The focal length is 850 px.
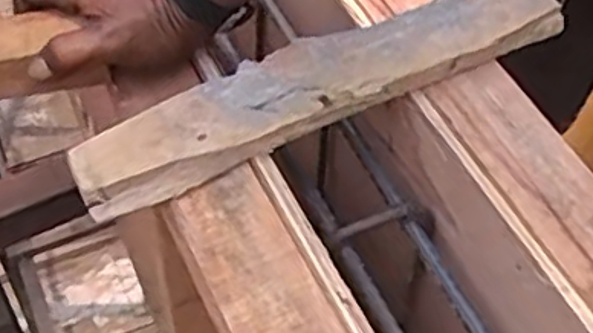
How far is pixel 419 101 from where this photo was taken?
0.558 meters

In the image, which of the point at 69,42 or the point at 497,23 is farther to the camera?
the point at 497,23

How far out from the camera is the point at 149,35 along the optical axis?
52.9 centimetres

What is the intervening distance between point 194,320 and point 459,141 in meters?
0.287

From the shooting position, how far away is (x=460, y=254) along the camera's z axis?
559mm

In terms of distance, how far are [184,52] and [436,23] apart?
6.71 inches

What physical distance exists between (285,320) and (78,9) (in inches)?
9.35

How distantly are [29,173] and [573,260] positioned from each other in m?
0.666

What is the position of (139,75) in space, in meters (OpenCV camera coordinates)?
(-0.102, -0.059, 0.547)

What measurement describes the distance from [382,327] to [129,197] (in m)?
0.169

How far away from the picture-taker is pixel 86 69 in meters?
0.524

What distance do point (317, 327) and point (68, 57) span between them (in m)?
0.220

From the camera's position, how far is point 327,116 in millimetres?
532

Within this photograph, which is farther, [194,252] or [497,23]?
[497,23]

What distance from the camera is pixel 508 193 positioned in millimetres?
513

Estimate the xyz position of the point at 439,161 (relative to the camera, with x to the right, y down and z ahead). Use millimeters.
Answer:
(91, -4, 553)

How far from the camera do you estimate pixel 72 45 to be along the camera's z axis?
511mm

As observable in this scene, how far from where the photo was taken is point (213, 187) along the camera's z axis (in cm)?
51.3

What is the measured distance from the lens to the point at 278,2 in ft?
2.173

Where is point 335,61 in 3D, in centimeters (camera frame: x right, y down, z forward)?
(2.5, -6.8, 55.2)
